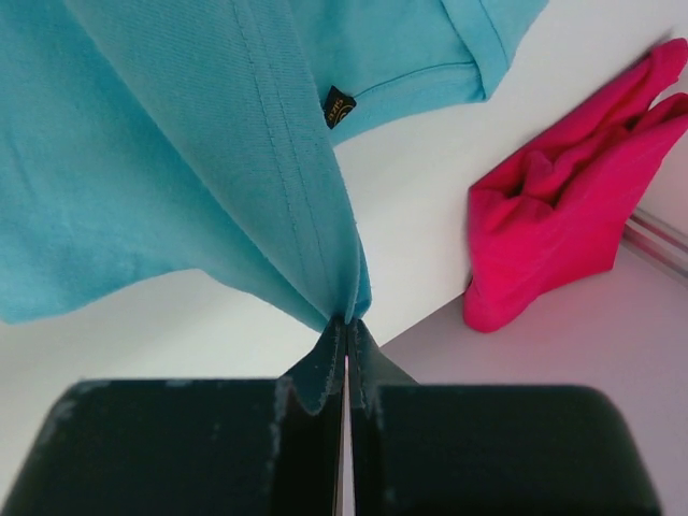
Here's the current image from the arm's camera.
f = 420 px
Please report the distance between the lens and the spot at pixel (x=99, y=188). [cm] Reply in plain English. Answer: Maybe 16.2cm.
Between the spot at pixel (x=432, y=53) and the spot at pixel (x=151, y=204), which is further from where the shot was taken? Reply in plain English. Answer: The more distant is the spot at pixel (x=432, y=53).
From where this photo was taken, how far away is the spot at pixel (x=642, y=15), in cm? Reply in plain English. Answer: 27.0cm.
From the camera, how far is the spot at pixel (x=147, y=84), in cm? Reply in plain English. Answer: Looks like 13.2cm.
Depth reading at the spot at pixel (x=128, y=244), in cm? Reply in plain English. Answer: I'd say 17.8cm.
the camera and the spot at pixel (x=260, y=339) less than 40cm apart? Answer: Yes.
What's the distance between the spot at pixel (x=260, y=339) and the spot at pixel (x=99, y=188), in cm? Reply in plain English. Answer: Around 14.1cm, point to point.
